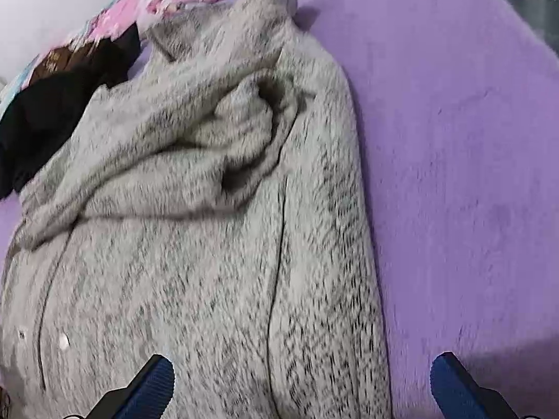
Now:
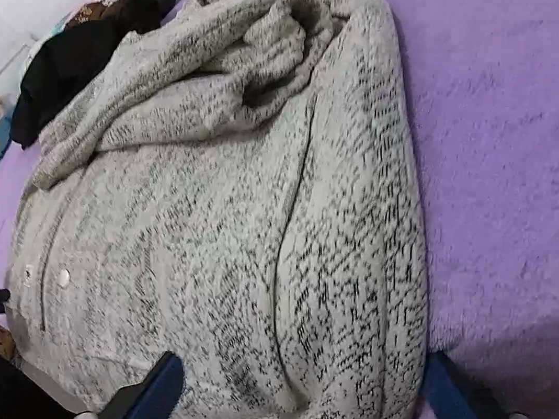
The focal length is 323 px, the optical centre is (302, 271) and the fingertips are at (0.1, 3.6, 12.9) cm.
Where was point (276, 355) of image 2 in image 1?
[274, 411]
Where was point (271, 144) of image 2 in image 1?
[249, 226]
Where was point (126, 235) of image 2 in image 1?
[124, 307]
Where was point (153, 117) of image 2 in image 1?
[137, 194]
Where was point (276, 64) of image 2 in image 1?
[248, 145]
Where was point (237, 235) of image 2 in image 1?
[230, 313]
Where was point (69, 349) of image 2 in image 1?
[73, 407]
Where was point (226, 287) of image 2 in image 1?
[227, 359]
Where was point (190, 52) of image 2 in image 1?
[165, 127]
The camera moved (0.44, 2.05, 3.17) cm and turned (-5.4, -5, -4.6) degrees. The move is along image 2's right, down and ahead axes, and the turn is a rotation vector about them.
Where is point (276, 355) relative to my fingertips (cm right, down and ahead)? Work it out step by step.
In image 1: (274, 411)
Lens distortion: too large to triangulate
Estimated depth ≈ 12.1 cm
Right of the camera = (x − centre x) × depth / focal length = (276 − 302) × 12.1 / 323 = -1.0 cm
Down from the camera = (y − centre y) × depth / focal length = (355 − 271) × 12.1 / 323 = 3.1 cm
From the fingertips = (right, down, depth) − fingertips = (-1.0, 3.1, 12.1) − (0.1, 3.6, 12.9) = (-1.1, -0.5, -0.8) cm
Between the fingers? yes
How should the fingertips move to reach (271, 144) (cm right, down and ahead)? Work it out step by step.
In image 1: (249, 226)
Lens distortion: too large to triangulate
Estimated depth ≈ 15.8 cm
Right of the camera ≈ -1.6 cm
Down from the camera ≈ -6.6 cm
From the fingertips = (right, down, depth) − fingertips = (-1.6, -6.6, 15.8) − (0.1, 3.6, 12.9) = (-1.7, -10.2, 2.9) cm
Between the fingers? no
